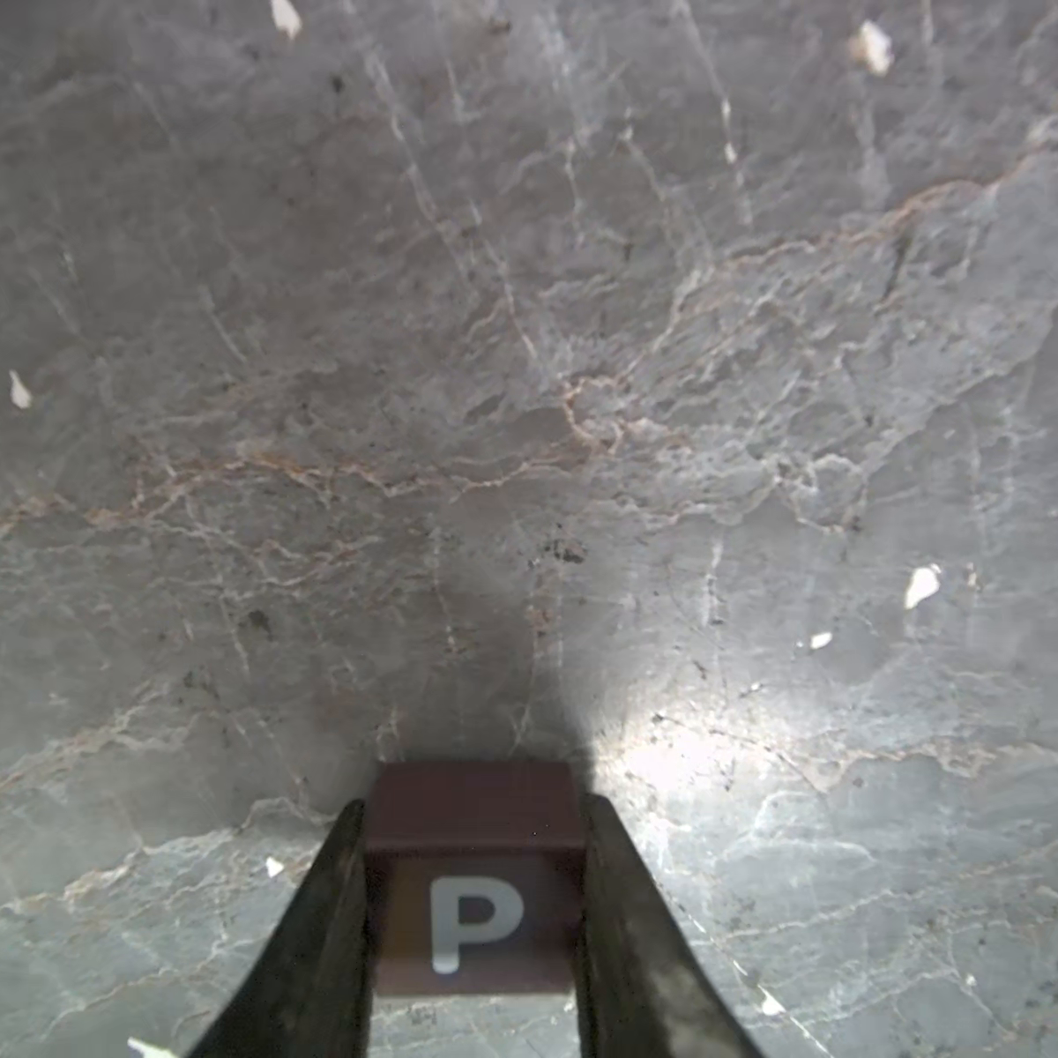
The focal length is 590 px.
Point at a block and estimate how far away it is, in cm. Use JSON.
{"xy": [471, 831], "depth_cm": 7.9}
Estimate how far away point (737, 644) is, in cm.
8.8
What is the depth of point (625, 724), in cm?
9.1
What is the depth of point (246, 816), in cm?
9.5
